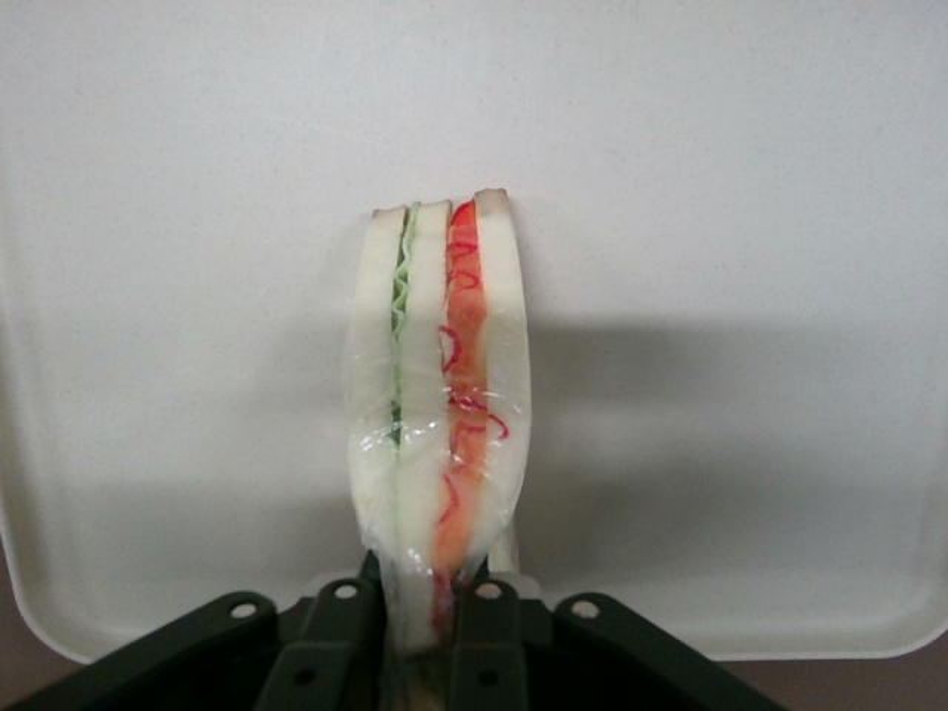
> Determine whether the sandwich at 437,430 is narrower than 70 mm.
yes
